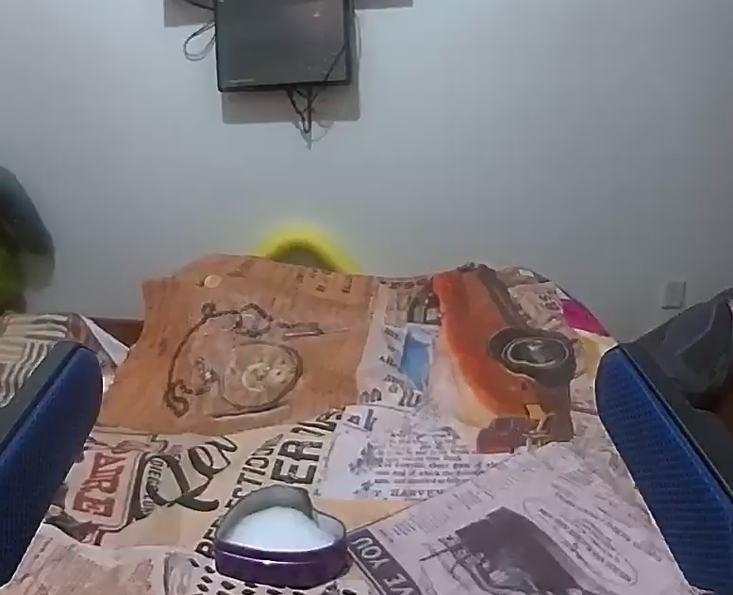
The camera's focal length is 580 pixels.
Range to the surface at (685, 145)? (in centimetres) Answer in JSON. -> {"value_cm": 158.3}
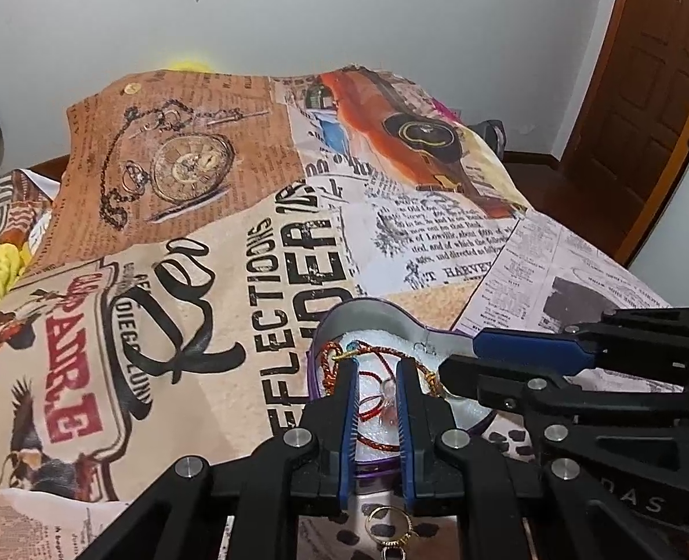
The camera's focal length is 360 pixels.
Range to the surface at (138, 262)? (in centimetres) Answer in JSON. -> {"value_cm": 34.7}
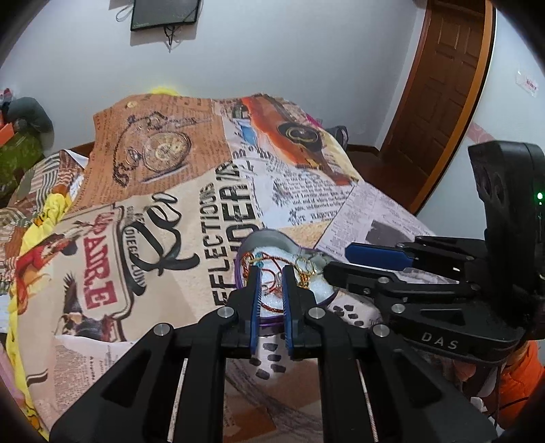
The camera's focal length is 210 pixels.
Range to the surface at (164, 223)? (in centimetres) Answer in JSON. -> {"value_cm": 25.7}
